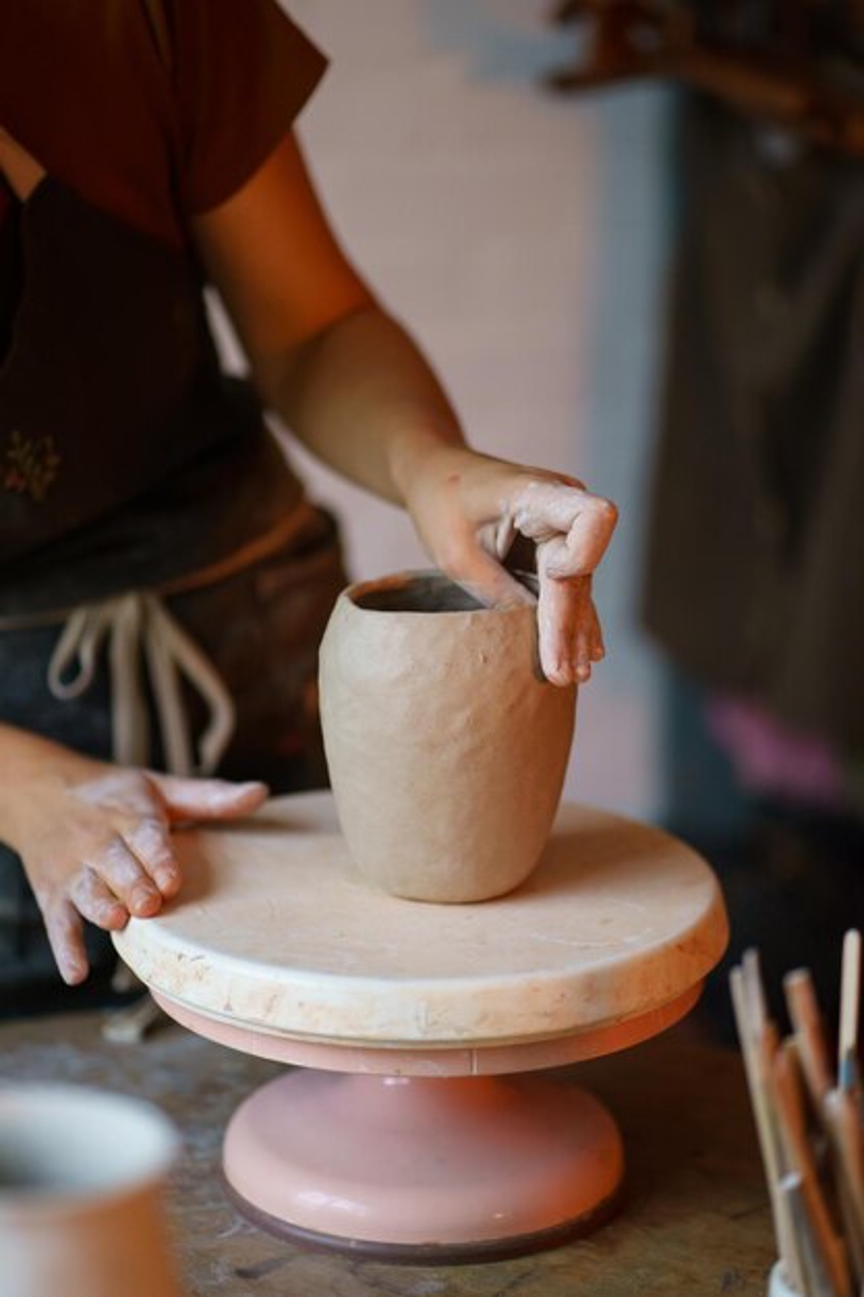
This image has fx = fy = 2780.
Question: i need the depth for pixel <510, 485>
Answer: 139.4 centimetres

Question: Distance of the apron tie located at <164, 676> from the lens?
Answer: 162.1 centimetres

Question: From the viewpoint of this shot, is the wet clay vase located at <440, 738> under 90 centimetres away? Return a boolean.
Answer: false

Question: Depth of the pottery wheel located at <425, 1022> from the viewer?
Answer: 127.3 centimetres

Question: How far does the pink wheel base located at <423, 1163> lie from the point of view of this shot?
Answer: 136.9 centimetres

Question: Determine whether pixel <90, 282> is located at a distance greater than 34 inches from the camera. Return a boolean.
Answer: true

